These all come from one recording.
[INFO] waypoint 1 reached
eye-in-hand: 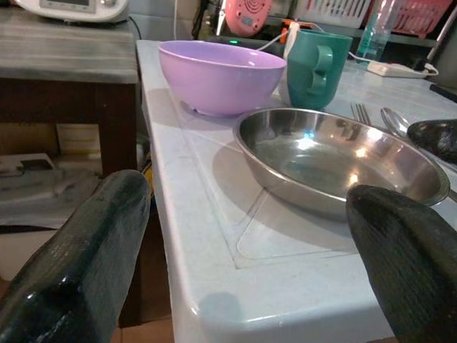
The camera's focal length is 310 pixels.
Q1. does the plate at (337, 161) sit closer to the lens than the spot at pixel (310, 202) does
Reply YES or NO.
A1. NO

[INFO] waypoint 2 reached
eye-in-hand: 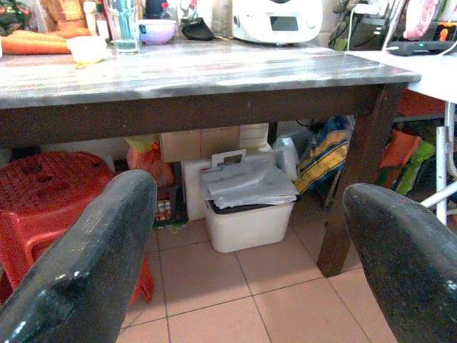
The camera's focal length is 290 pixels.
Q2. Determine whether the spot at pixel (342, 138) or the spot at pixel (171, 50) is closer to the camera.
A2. The spot at pixel (171, 50)

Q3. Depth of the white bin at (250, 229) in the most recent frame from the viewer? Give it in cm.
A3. 106.4cm

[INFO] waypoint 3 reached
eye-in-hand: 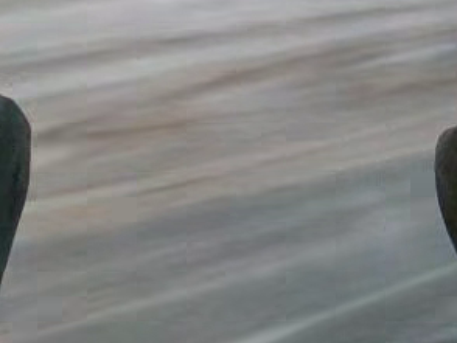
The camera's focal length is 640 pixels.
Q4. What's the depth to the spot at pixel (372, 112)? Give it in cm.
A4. 25.5cm

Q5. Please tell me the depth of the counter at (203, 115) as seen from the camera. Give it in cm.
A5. 24.9cm

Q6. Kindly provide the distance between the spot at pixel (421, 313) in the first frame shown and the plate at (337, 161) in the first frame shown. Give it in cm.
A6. 21.9cm

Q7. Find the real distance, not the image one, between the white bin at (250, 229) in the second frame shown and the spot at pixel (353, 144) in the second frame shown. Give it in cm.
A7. 47.9cm

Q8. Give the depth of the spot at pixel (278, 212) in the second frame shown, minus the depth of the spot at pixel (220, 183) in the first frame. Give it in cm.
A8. 82.7cm

